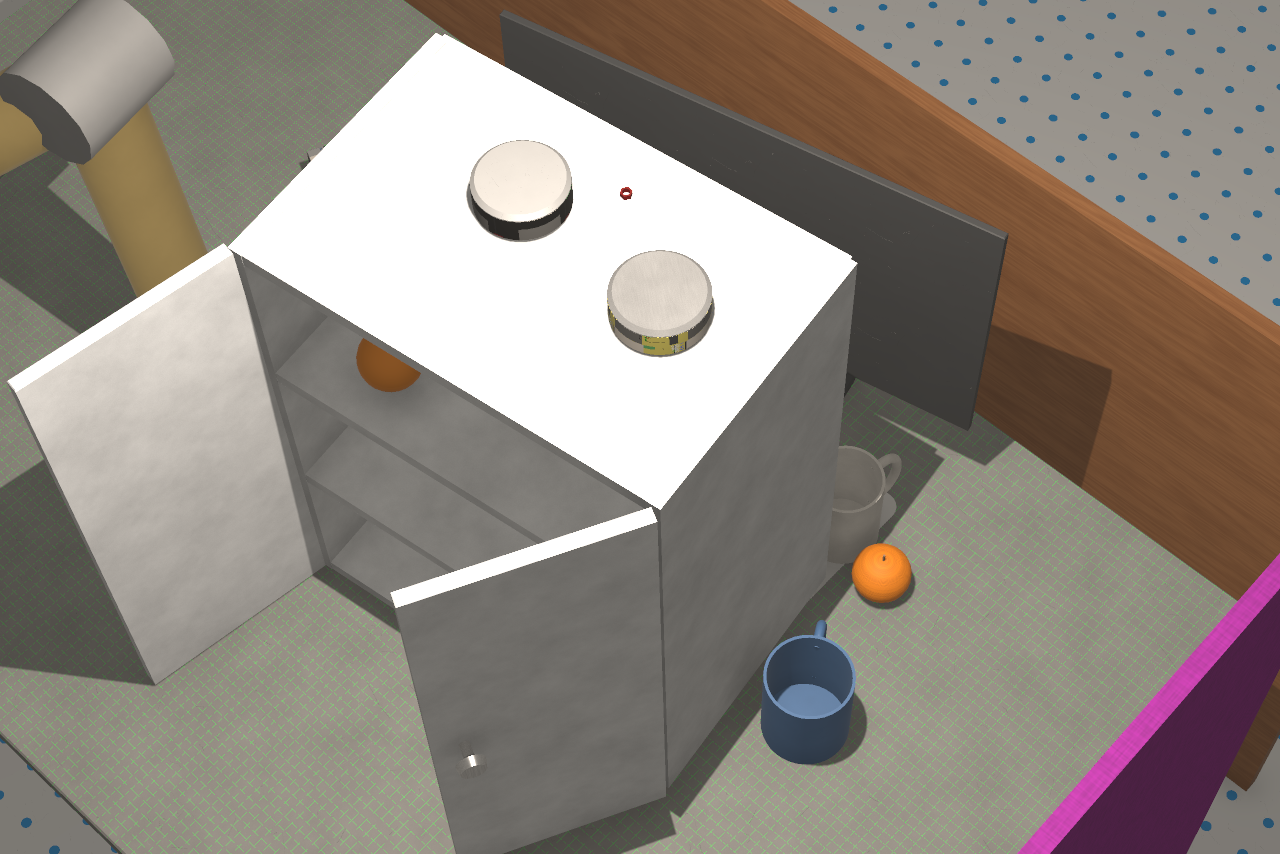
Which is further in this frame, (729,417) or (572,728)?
(572,728)

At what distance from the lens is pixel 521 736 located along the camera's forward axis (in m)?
2.012

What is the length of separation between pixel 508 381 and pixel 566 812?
0.536 meters

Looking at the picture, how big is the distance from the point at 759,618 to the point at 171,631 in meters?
0.581

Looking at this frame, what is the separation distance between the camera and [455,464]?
2.013 m

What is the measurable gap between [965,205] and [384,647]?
80.2 cm

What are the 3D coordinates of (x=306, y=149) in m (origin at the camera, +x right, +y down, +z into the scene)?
(-0.389, -0.324, 2.679)

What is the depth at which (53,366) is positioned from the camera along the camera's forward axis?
6.097 feet

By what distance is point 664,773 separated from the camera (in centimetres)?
219.7

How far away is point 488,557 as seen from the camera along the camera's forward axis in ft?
7.121

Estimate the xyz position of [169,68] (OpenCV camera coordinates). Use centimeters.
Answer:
(-43.2, -32.9, 210.7)

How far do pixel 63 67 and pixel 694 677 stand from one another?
791 mm

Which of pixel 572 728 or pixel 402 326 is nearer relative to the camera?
pixel 402 326

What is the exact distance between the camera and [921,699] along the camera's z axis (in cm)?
229.9

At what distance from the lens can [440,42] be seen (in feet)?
6.648

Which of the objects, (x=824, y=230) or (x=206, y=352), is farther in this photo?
(x=824, y=230)

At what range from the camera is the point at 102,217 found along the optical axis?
221.8 cm
